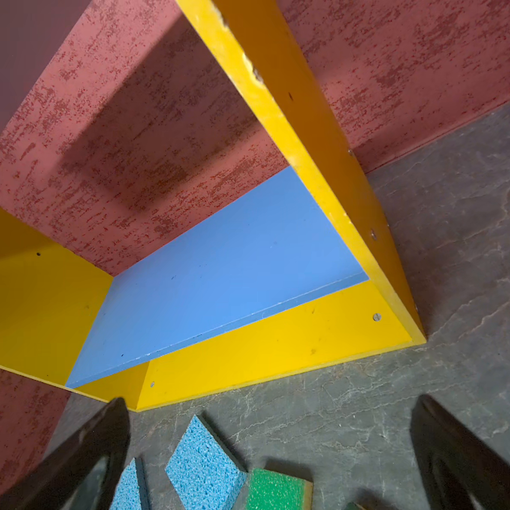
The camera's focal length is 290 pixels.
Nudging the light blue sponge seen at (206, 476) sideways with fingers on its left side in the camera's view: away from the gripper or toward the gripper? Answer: toward the gripper
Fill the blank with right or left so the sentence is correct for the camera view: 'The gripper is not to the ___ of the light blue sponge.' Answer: left
